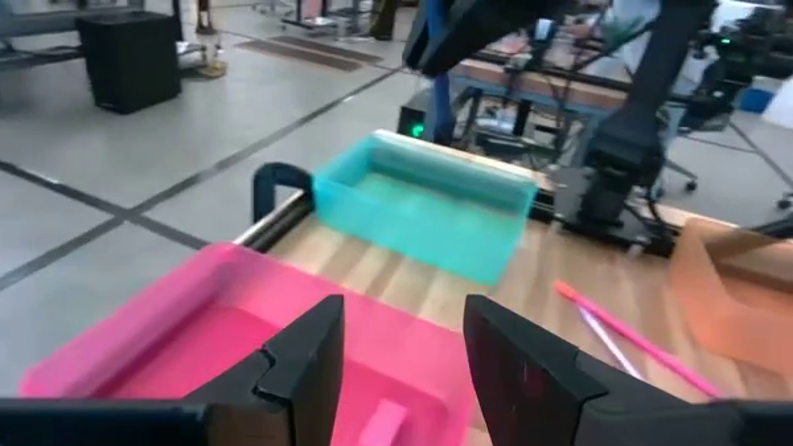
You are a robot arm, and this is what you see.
claw alignment to the pink eraser at column 386, row 421 - 0.0 centimetres to the left; 18.3 centimetres down
lateral move to align with the pink pencil at column 670, row 363 - 28.1 centimetres to the right
remaining stroke from fingertips to the pink eraser at column 386, row 421 - 16.2 centimetres
the pink pencil at column 670, row 363 forward offset from fingertips along the gripper's pointing direction - 25.5 centimetres
